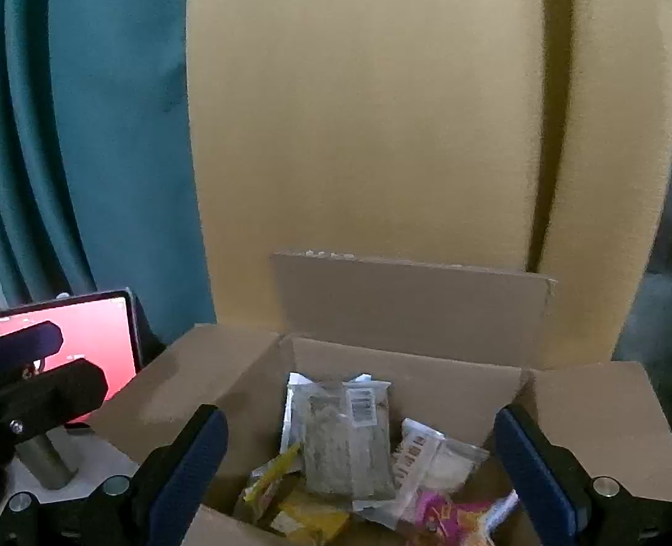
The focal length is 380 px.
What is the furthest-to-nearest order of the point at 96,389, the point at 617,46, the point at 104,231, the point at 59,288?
the point at 59,288 → the point at 104,231 → the point at 617,46 → the point at 96,389

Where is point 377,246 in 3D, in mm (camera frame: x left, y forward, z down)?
(-35, 329, -23)

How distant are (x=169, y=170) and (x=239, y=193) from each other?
0.405ft

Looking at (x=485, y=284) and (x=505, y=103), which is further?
(x=485, y=284)

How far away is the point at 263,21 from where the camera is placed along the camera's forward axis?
25.8cm

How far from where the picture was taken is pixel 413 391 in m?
0.389

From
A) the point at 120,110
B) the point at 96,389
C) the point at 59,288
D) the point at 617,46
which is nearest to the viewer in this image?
the point at 96,389

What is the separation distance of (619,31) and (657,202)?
12.5 cm

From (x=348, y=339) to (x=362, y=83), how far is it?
249 mm

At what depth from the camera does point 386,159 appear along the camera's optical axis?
291mm

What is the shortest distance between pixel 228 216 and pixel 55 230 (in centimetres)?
29.7

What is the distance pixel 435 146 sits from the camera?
0.902 feet

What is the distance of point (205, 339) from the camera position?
40.8cm

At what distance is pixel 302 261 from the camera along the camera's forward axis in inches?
13.94

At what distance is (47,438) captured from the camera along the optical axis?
301 millimetres

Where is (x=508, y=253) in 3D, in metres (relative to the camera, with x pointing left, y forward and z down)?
(-0.144, 0.297, -0.018)

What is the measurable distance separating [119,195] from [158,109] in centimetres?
11.4

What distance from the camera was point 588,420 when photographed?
0.247 metres

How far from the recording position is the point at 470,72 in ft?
0.790

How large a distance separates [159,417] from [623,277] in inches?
16.13

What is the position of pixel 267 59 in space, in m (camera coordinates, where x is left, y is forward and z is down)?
(0.058, 0.275, -0.176)

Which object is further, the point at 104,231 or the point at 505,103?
the point at 104,231

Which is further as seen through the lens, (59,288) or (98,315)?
(59,288)
